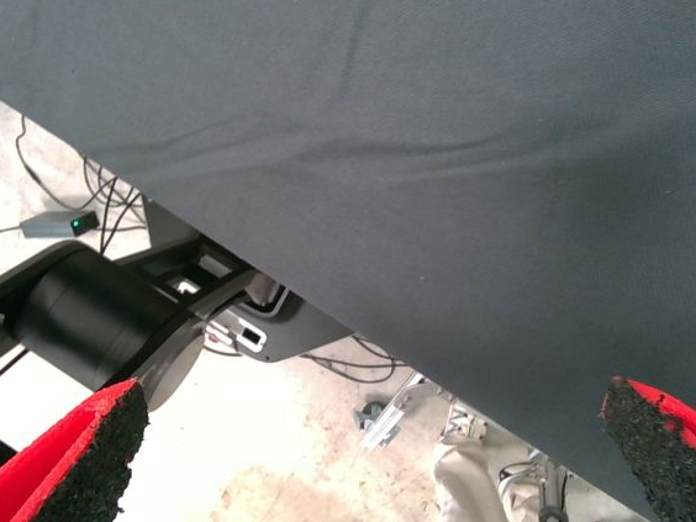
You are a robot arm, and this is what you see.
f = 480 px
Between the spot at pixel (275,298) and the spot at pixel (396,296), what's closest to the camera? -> the spot at pixel (396,296)
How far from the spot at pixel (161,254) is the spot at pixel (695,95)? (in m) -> about 0.627 metres
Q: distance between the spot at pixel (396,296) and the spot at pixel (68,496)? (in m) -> about 0.132 metres
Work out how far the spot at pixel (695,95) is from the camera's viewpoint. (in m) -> about 0.129 metres
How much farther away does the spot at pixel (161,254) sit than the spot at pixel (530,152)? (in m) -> about 0.501 metres
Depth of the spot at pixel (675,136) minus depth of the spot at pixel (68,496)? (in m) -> about 0.068 metres
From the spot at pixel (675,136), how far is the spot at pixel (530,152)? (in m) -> about 0.038 metres
